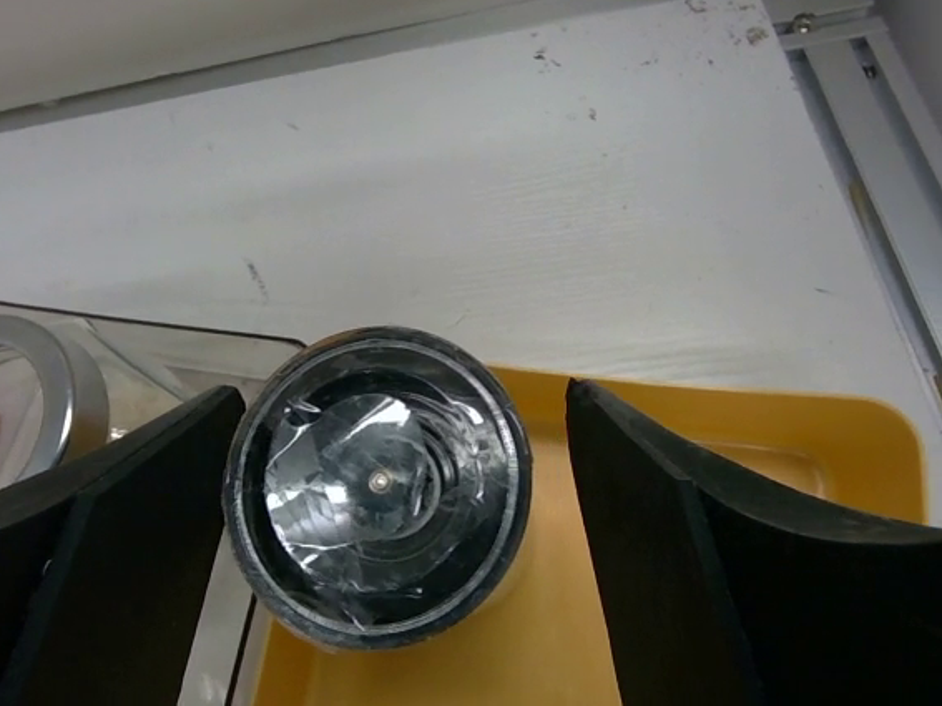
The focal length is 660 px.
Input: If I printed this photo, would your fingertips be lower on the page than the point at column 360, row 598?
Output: no
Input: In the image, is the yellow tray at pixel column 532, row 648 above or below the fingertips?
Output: below
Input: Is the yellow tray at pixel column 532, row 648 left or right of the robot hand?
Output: right
